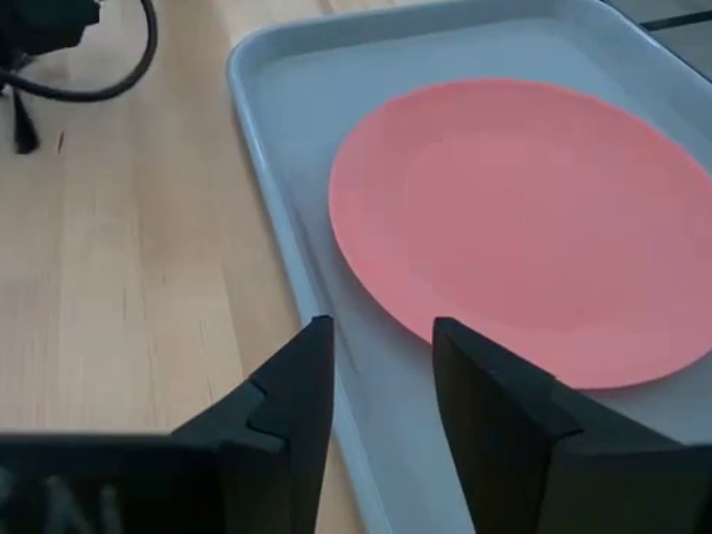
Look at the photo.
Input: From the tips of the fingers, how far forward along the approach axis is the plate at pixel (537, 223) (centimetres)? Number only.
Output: 19.8
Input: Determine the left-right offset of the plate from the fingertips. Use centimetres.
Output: 11.7 to the right
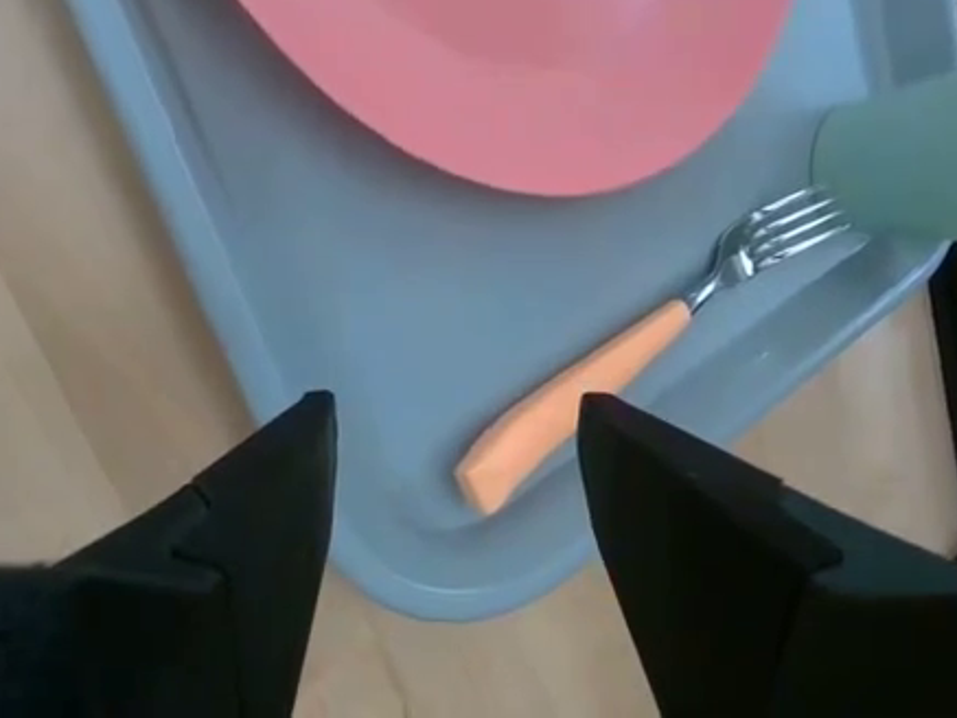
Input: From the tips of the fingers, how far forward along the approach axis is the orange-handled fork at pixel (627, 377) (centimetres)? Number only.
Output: 12.6
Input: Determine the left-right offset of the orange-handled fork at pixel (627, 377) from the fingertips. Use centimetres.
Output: 7.3 to the right
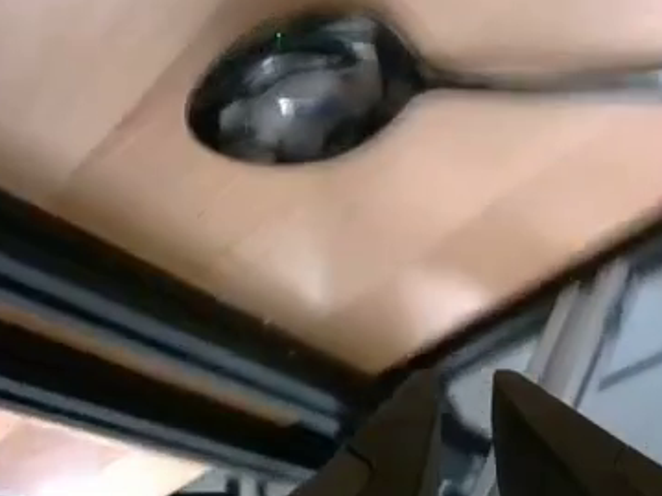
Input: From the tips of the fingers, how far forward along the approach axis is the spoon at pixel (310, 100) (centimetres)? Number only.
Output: 7.3
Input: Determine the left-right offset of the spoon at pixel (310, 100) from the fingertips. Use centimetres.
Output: 3.4 to the left
